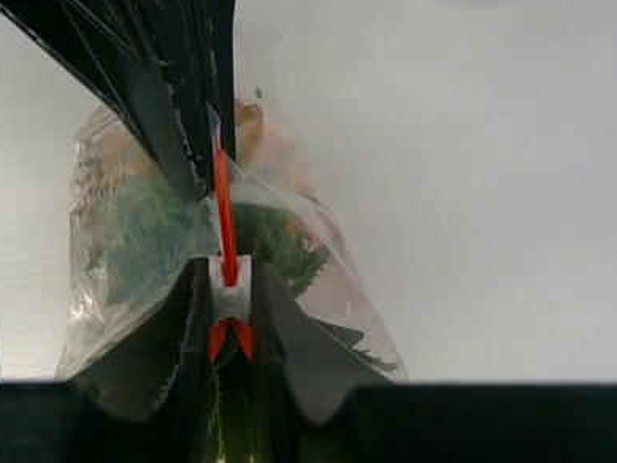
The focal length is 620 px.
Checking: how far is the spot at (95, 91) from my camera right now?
14.9 cm
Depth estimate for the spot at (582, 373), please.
49.5 cm
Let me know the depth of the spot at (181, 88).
13.0 cm
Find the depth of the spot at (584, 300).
50.3 cm
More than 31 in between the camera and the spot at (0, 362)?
nope
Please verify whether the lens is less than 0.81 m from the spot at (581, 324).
yep
